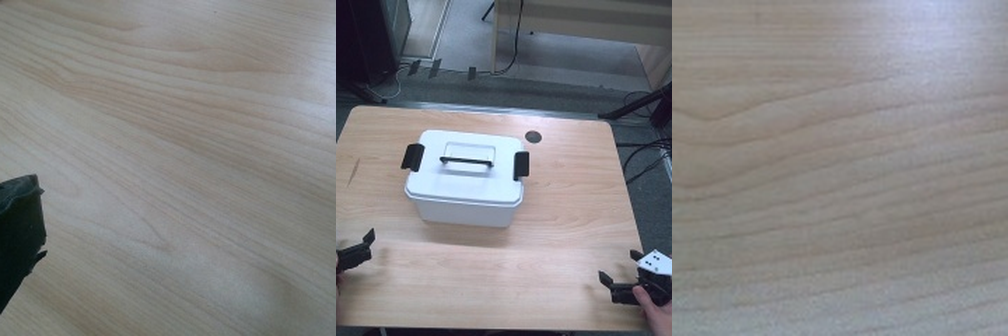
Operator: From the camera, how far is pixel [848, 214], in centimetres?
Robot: 14.3 cm
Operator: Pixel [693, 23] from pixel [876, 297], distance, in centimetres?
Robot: 12.0 cm
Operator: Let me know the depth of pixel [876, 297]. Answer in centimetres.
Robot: 12.8 cm
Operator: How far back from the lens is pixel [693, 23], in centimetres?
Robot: 19.3 cm
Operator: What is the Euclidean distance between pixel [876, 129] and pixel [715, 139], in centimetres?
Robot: 4.7 cm
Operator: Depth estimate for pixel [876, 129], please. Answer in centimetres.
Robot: 16.3 cm
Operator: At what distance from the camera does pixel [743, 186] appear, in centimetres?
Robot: 14.7 cm
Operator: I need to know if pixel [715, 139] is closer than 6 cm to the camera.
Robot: No
